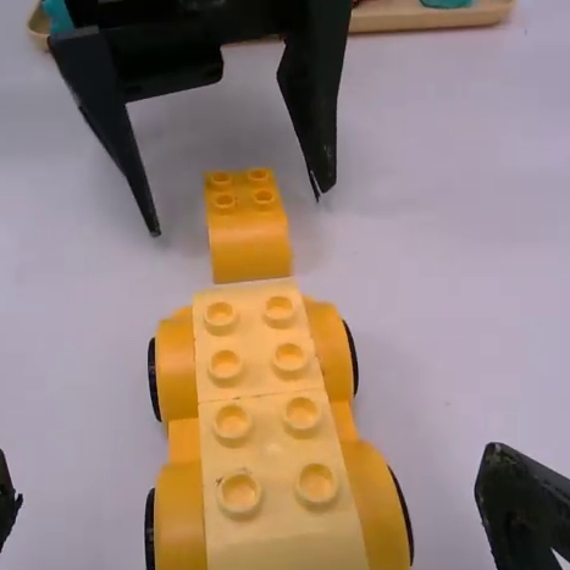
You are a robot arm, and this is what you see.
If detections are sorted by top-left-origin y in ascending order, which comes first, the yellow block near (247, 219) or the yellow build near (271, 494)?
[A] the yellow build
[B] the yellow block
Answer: B
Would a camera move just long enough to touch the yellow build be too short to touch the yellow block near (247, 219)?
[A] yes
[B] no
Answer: A
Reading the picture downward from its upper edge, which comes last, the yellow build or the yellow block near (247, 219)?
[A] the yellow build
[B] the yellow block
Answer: A
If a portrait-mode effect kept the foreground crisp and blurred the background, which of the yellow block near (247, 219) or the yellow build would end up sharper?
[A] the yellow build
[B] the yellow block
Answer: A
